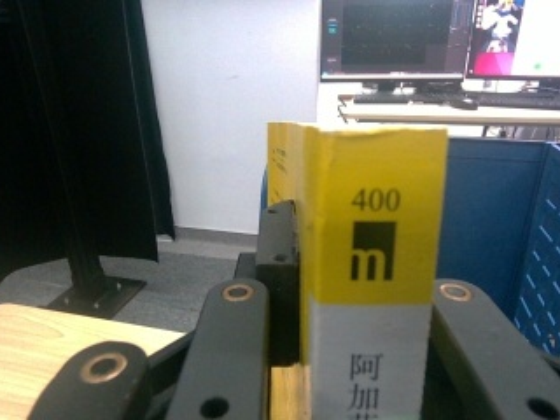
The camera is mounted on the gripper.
Is point [216, 224] in excess of 400 cm from the lens?
A: No B: Yes
Answer: A: No
how far point [105, 72] from point [216, 224]
A: 95 cm B: 66 cm C: 137 cm
Answer: A: 95 cm
Distance of point [200, 237] relative to point [468, 307]?
A: 362 cm B: 207 cm
Answer: B: 207 cm
Estimate the distance from the camera to point [107, 291].
A: 264 cm B: 166 cm
Answer: B: 166 cm
am i right that point [371, 72] is further from camera than point [200, 237]
A: Yes B: No
Answer: B: No
How far away from the viewer does point [468, 307] sit?
A: 7 cm B: 11 cm C: 18 cm
Answer: A: 7 cm
